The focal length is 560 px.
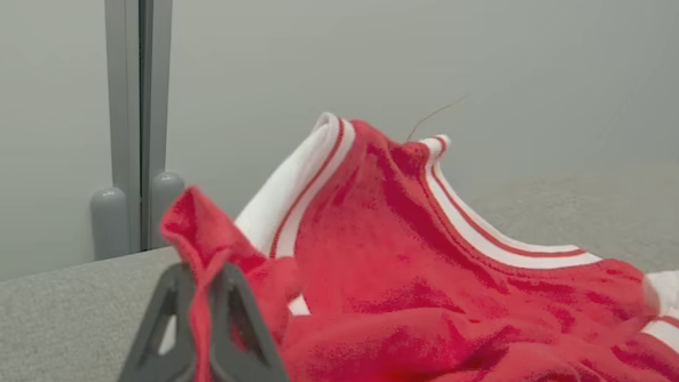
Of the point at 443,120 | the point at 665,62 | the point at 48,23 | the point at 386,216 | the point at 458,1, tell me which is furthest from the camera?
the point at 665,62

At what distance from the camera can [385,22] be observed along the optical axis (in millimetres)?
649

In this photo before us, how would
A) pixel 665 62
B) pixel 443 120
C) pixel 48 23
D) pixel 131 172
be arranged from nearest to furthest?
pixel 48 23 → pixel 131 172 → pixel 443 120 → pixel 665 62

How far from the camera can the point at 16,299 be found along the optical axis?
9.97 inches

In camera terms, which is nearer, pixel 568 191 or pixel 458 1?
pixel 568 191

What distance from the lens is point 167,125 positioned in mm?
569

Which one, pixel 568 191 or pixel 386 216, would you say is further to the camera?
pixel 568 191

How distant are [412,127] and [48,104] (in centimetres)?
44.6

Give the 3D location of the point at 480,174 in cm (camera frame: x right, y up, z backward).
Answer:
(19.6, 2.1, -86.8)

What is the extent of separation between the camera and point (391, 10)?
0.65 m

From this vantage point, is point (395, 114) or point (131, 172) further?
point (395, 114)

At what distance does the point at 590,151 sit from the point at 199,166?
2.143 ft

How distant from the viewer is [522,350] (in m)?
0.22

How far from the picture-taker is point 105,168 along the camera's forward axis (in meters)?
0.54

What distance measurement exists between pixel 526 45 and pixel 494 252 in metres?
0.56

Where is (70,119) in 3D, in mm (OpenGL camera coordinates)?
(-248, 69, -492)

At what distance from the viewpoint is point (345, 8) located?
612 millimetres

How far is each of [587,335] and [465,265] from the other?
0.06 meters

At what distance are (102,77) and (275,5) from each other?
18.5 centimetres

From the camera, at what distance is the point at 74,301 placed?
25.8 centimetres

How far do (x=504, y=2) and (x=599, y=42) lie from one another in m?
0.20

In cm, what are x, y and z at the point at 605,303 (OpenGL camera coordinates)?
(12.3, -5.4, -29.0)

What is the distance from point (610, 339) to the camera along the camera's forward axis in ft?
0.86
